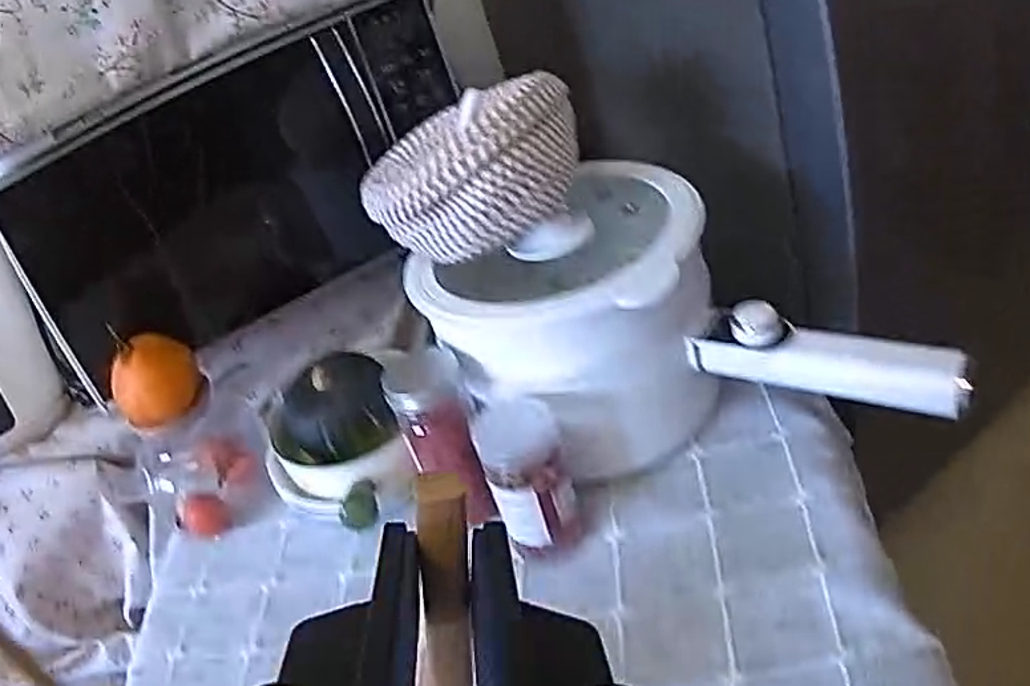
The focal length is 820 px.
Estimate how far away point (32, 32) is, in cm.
58.4
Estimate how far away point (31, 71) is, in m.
0.592
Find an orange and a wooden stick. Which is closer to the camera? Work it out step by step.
Orange: at (153, 374), depth ≈ 66.5 cm
Wooden stick: at (441, 500), depth ≈ 12.1 cm
Compare the depths: 12.1 < 66.5
Closer to the camera: wooden stick
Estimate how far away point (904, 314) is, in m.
0.696
